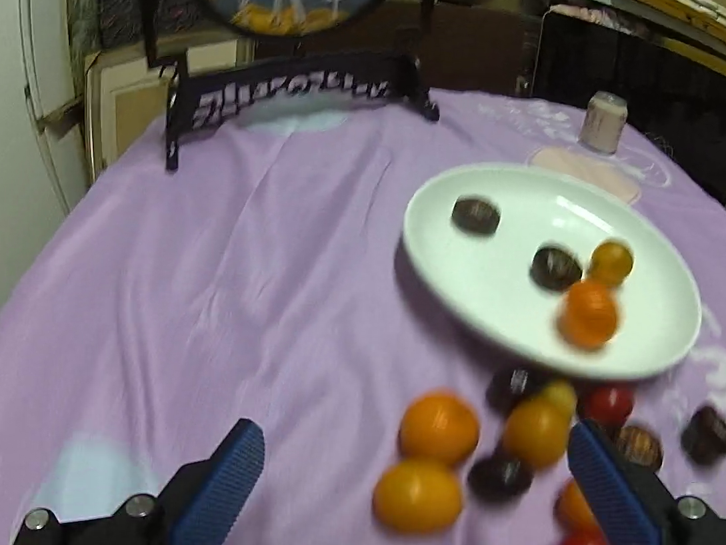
The small orange fruit at (438, 428) is roughly 3.9cm across.
Of the white plate at (479, 275) and the small orange fruit at (438, 428), the one with the larger depth is the white plate.
